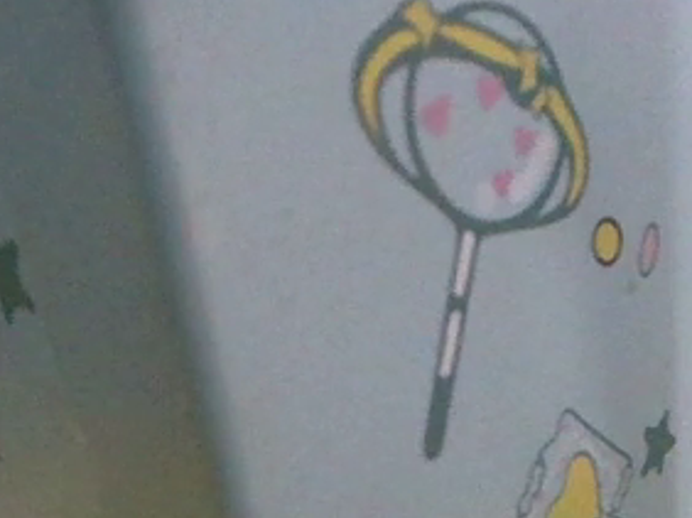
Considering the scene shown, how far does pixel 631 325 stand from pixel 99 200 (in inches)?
1.58

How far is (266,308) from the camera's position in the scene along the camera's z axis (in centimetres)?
4.5

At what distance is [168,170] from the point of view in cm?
4.3

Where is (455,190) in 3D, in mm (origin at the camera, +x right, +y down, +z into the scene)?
(6, -4, 53)

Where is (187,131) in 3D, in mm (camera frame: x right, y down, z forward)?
(-7, -6, 43)

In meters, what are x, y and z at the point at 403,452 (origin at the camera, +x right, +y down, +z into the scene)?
(0.003, 0.011, 0.053)

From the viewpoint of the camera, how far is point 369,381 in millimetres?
51

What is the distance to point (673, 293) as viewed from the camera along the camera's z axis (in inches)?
2.88

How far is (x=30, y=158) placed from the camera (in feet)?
0.166

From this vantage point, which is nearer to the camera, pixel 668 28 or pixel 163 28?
pixel 163 28

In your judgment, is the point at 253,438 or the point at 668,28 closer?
the point at 253,438

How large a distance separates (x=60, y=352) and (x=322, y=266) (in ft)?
0.060

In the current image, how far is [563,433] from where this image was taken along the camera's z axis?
0.065 meters

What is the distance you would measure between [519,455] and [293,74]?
3.0 centimetres

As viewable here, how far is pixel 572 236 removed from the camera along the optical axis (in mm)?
62

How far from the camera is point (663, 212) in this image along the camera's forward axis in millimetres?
70

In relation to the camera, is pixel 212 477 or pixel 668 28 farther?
pixel 668 28

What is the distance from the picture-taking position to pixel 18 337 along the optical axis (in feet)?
0.196
